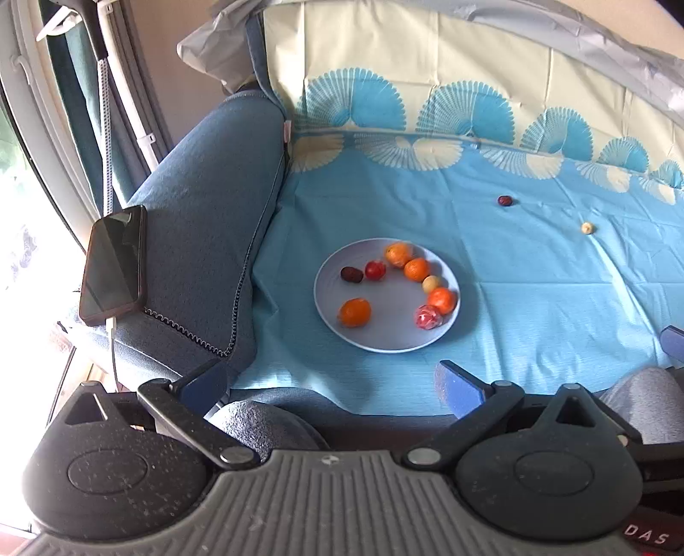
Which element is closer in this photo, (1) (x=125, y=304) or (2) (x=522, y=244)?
(1) (x=125, y=304)

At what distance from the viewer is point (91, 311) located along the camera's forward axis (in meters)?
0.236

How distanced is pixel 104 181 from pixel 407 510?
82.2 centimetres

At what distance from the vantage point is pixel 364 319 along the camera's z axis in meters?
0.395

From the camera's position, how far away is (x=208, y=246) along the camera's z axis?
0.359 meters

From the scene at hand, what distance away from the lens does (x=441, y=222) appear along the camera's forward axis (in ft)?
1.763

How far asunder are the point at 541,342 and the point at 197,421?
0.438 metres

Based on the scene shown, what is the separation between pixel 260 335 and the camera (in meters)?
0.386

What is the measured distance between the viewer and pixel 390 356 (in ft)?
1.235

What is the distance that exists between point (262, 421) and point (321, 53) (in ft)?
2.385

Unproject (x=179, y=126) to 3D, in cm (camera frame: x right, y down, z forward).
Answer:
(-52.5, -54.3, 89.8)

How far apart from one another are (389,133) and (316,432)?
2.194 ft

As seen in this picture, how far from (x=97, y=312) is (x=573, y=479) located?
33.3 centimetres

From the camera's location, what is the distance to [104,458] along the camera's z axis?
48mm

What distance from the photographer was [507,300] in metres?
0.416

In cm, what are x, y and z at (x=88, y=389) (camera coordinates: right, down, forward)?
(-8.0, 3.4, 7.7)

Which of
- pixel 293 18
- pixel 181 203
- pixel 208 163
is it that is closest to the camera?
pixel 181 203

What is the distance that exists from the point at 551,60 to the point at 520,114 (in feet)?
0.634

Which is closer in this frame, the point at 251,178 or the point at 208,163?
the point at 208,163

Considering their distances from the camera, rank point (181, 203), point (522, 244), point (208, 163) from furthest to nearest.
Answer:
point (522, 244)
point (208, 163)
point (181, 203)

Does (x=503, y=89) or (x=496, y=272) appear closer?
(x=496, y=272)

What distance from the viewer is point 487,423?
0.233ft

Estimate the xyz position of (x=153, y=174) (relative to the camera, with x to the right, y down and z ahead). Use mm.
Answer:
(-276, -170, 412)
